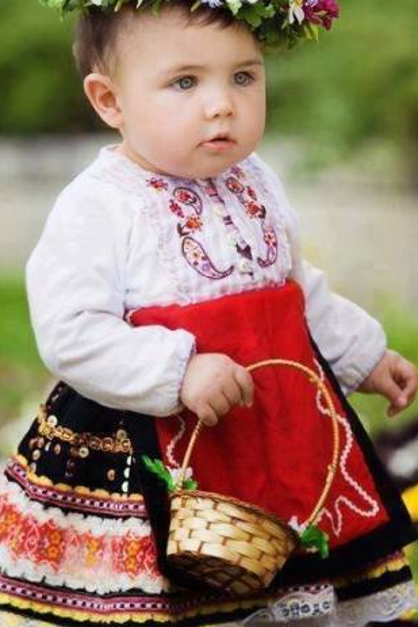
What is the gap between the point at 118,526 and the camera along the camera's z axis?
4686mm

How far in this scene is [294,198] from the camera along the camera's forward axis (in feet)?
54.4

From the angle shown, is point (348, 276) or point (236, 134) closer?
point (236, 134)

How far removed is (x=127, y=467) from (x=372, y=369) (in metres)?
0.70

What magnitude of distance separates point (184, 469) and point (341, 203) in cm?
1178

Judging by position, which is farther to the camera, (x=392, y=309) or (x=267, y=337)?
(x=392, y=309)

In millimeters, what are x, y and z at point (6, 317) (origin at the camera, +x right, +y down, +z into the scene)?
(-1015, 20, 16412)

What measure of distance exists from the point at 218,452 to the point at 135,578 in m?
0.21

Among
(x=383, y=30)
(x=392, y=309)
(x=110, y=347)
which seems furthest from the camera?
(x=383, y=30)

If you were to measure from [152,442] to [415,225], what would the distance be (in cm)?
1112

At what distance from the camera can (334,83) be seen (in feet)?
53.3

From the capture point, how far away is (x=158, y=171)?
4.89 meters

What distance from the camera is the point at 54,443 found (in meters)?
4.83

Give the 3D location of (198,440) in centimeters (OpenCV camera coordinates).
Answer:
(-2, 18, 464)

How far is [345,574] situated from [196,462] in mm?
405

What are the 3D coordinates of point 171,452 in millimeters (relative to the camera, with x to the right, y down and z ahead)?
(-54, 197, 4631)

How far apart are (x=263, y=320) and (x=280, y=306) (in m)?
0.07

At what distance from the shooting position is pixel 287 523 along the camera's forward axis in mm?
4454

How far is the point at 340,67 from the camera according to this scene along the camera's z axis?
16.1 meters

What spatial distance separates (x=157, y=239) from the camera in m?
4.72

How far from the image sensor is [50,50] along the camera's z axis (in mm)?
20709

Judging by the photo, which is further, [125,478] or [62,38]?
[62,38]

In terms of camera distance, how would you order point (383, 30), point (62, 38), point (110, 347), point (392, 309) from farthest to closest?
point (62, 38), point (383, 30), point (392, 309), point (110, 347)
